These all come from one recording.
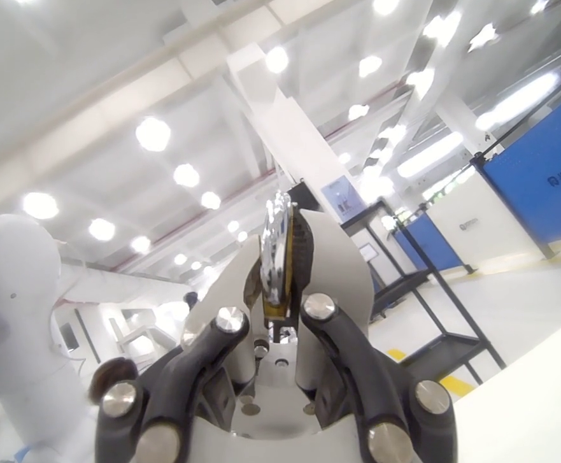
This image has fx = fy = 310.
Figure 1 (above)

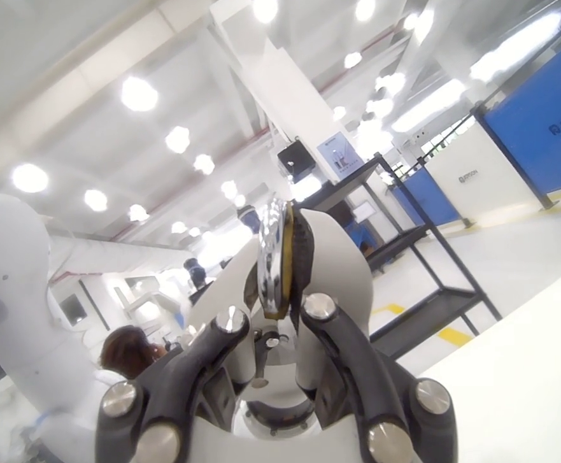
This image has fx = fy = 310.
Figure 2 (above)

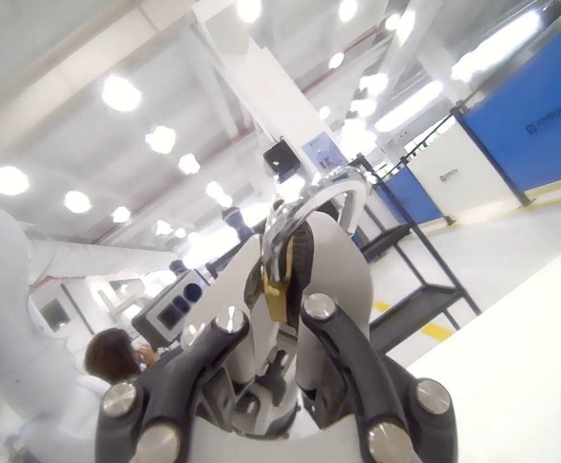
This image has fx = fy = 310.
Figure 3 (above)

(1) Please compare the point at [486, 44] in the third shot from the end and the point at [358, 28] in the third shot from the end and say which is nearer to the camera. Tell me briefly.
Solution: I'd say the point at [358, 28] in the third shot from the end.
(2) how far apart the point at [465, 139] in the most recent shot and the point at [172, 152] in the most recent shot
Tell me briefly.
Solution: Straight line: 363 centimetres.
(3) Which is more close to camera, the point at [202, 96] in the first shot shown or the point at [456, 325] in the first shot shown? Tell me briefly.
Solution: That would be the point at [456, 325] in the first shot shown.
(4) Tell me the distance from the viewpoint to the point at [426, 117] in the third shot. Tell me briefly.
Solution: I'd say 540 centimetres.
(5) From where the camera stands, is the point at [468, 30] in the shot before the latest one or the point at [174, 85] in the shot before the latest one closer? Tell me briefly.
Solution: The point at [174, 85] in the shot before the latest one is the nearer one.
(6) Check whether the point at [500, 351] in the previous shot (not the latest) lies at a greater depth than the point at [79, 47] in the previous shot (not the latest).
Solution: No.
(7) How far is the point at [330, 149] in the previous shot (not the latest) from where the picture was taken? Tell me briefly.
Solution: Its depth is about 297 centimetres.
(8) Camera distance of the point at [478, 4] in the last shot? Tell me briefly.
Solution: 459 centimetres from the camera.
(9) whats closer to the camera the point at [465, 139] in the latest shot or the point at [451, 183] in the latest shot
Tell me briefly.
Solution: The point at [465, 139] in the latest shot.
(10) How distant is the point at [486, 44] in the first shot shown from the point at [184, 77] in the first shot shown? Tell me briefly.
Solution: It comes to 440 centimetres.
